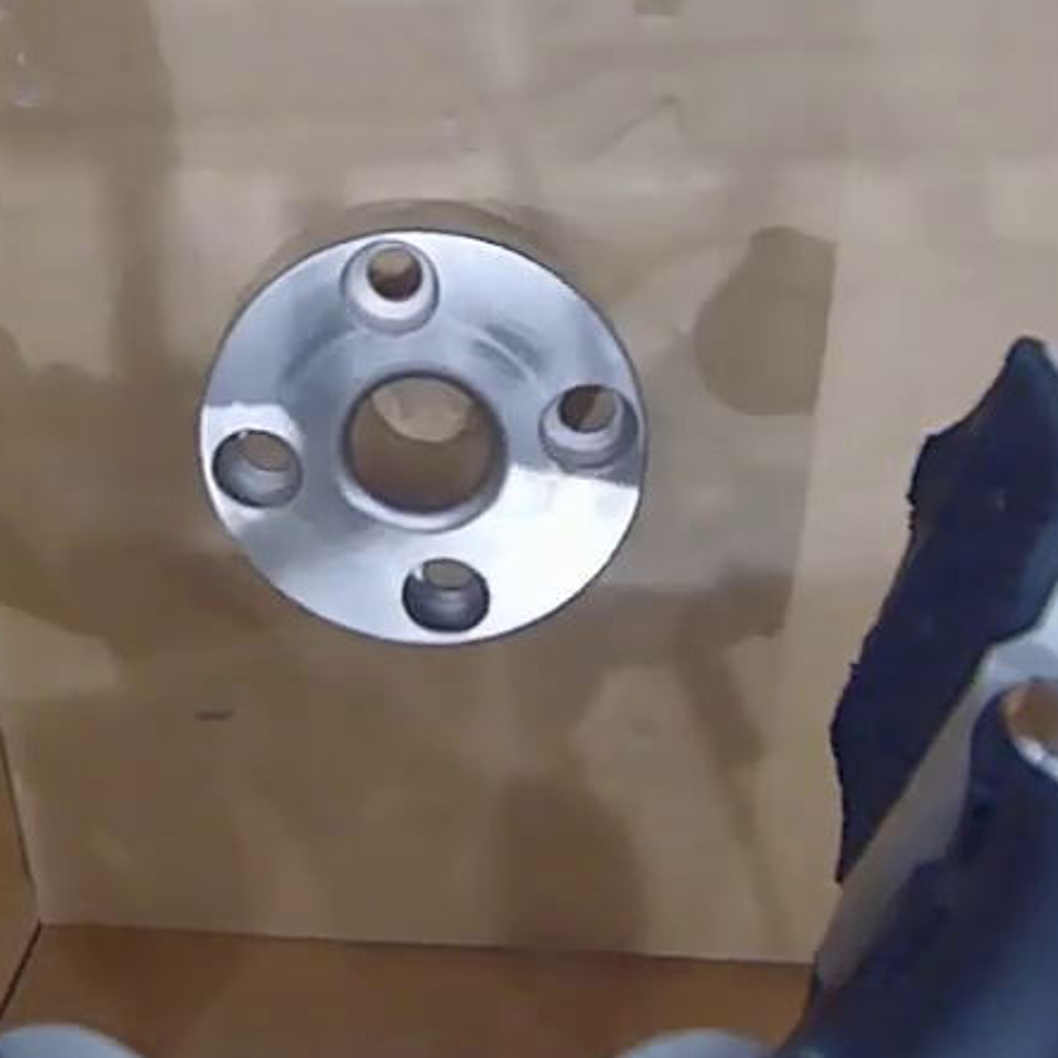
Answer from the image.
the flange how wide

0.057 meters.

